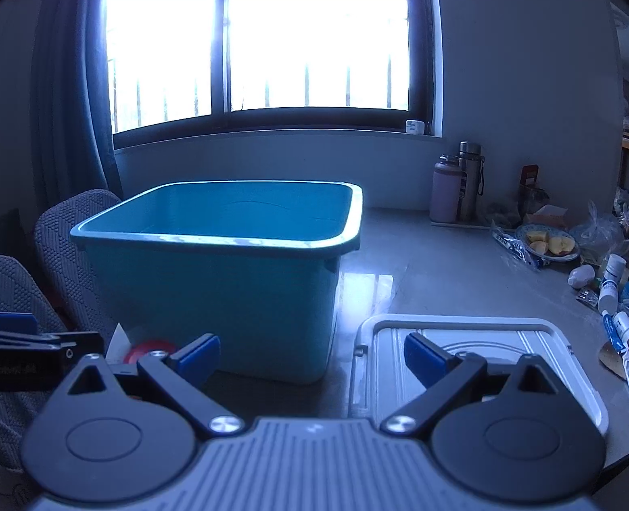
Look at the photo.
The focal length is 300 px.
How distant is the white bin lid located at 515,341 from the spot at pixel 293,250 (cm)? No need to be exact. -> 33 cm
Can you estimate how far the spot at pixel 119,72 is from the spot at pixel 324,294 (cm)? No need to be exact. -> 136 cm
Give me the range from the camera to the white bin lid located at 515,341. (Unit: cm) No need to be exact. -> 33 cm
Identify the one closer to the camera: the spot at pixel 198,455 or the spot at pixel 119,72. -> The spot at pixel 198,455
